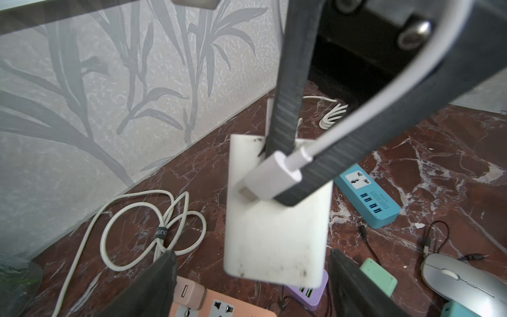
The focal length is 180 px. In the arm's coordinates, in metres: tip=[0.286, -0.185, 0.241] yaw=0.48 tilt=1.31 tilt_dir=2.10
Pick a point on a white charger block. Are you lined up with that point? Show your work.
White charger block: at (274, 233)
Spot straight below the gripper: (252, 258)
Gap right in the picture ≈ 0.015 m
Gap up in the picture ≈ -0.002 m
Picture right, in the arm's axes = (cos(yaw), sin(yaw)) = (cos(0.48), sin(0.48)) = (0.887, 0.462)
Picture up, in the arm's axes = (-sin(yaw), cos(yaw)) = (-0.462, 0.887)
Move = gap right × picture right + gap up × picture up = 0.015 × (0.887, 0.462) + (-0.002) × (-0.462, 0.887) = (0.014, 0.005) m
Goal = tip + move = (0.286, -0.185) + (0.014, 0.005) = (0.300, -0.180) m
Distance to move = √(0.014² + 0.005²) = 0.015 m
Lined up (within 0.02 m)? 0.015 < 0.02, so yes
